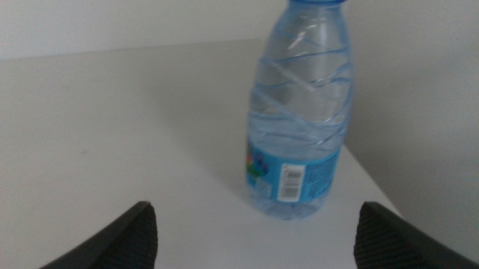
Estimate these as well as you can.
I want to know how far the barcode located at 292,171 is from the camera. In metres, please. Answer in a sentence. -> From the viewpoint of this photo, the barcode located at 292,171 is 0.217m away.
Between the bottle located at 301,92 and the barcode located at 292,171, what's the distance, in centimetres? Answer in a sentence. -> The bottle located at 301,92 and the barcode located at 292,171 are 5.4cm apart.
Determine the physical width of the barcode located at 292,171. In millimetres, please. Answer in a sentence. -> Width-wise, the barcode located at 292,171 comes in at 14mm.
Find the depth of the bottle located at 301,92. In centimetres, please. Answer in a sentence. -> Looking through the camera, the bottle located at 301,92 is about 19.2cm away.
